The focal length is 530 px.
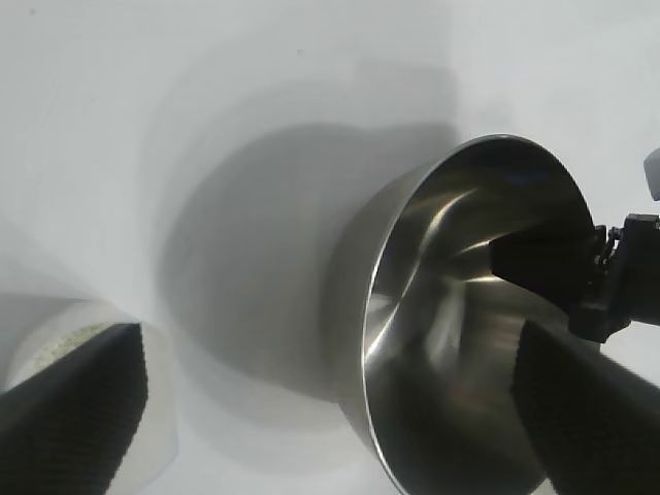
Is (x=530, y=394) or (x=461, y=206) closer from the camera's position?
(x=530, y=394)

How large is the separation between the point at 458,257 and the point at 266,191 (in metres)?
0.142

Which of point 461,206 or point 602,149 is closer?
point 461,206

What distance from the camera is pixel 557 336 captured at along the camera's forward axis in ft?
0.362

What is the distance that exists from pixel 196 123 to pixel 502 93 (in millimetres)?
261

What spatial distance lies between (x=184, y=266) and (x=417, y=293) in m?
0.161

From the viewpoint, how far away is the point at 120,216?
11.45 inches

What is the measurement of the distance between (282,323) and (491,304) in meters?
0.146

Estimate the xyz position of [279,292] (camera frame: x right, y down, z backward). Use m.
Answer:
(-0.036, 0.038, -0.343)

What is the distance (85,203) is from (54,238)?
2.3 centimetres

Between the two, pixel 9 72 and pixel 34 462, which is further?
pixel 9 72

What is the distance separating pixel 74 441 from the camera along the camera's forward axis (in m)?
0.093

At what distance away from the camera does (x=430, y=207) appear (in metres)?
0.357

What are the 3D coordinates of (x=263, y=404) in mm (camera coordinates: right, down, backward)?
(-46, 108, -338)

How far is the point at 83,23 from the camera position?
0.919ft

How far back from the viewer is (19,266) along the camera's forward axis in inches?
10.47

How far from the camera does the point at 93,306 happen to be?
0.275m

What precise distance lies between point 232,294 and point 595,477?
25.7cm

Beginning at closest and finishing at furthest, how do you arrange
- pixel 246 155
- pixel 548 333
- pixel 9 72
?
pixel 548 333 < pixel 9 72 < pixel 246 155

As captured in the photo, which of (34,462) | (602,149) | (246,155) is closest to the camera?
(34,462)

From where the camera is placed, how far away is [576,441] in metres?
0.098

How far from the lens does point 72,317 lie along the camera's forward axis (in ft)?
0.851

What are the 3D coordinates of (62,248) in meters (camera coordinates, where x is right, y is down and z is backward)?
(-0.141, 0.007, -0.276)
